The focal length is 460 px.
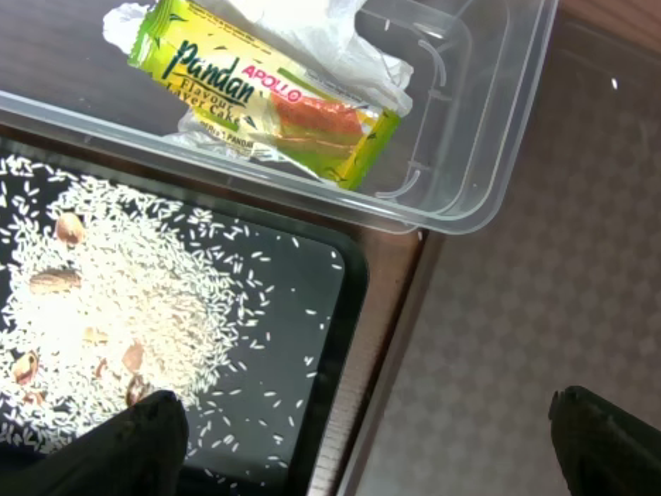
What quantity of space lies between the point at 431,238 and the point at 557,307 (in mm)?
100

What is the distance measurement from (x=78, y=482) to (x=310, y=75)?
0.730ft

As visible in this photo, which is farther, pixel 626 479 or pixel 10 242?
pixel 10 242

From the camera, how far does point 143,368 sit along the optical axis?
28.6 cm

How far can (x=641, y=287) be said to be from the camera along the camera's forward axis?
0.300m

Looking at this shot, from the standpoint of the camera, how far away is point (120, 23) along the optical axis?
250mm

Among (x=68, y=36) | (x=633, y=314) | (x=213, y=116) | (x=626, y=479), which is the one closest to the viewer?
(x=626, y=479)

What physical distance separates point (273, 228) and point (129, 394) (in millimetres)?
133

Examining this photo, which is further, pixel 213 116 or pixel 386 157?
pixel 386 157

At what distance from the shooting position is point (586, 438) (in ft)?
0.258

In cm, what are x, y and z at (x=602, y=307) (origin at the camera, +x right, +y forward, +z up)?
(18.6, 29.9, -4.1)

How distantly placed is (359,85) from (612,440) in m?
0.226

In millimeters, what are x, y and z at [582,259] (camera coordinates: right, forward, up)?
(171, 297, -8)

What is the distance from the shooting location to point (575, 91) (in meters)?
0.292

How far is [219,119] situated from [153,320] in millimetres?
127

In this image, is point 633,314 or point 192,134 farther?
point 633,314

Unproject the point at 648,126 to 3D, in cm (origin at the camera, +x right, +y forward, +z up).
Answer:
(21.7, 29.5, 8.3)

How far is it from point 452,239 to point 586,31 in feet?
0.541

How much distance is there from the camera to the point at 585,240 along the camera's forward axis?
297 mm

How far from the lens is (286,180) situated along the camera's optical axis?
0.243 m

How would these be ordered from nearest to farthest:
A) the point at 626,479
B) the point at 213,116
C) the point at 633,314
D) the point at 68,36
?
1. the point at 626,479
2. the point at 213,116
3. the point at 68,36
4. the point at 633,314

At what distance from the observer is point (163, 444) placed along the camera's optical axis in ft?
0.317

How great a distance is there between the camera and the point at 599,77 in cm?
29.3
